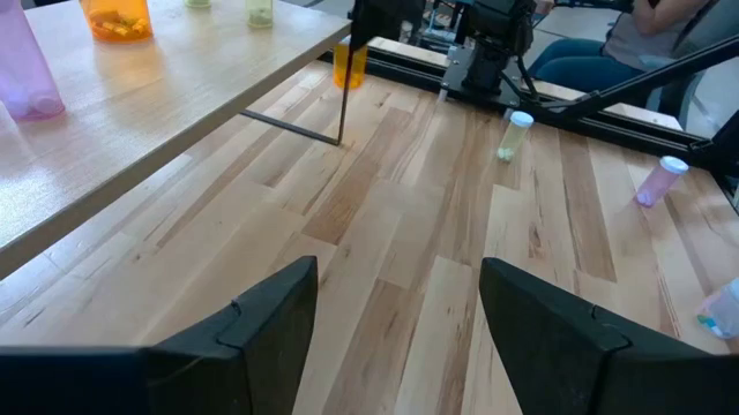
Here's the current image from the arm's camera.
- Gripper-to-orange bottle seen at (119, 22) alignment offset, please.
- Roughly 18.8 cm to the left and 9.1 cm up.
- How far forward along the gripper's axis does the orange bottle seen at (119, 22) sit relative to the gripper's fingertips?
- Around 19.1 cm forward.
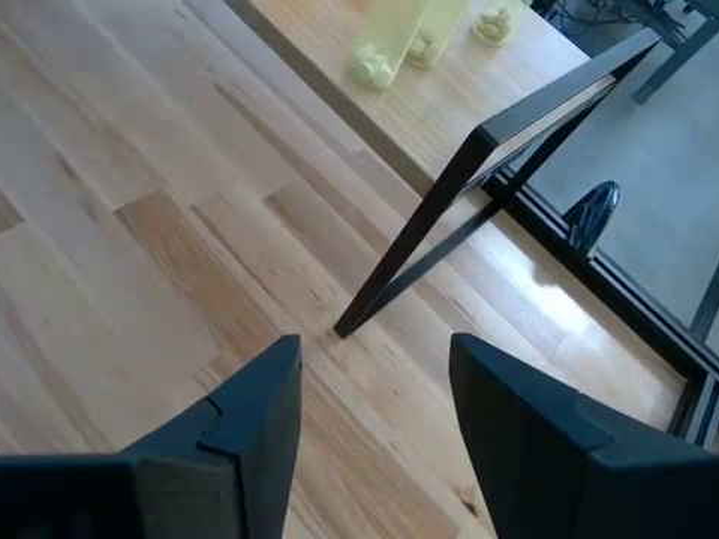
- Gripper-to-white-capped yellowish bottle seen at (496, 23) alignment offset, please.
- Roughly 7.9 cm to the right and 9.2 cm up.
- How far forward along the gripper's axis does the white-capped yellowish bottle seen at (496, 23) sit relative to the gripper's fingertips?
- Around 20.8 cm forward.
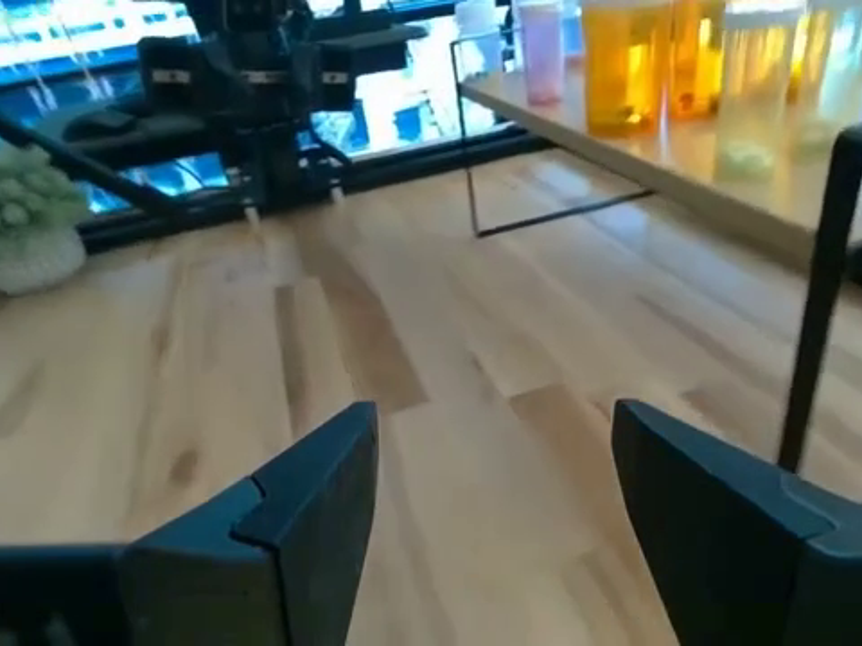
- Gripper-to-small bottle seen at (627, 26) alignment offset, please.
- Roughly 7.4 cm to the right and 9.3 cm up.
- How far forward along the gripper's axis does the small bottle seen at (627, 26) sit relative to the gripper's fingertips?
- Around 21.3 cm forward.
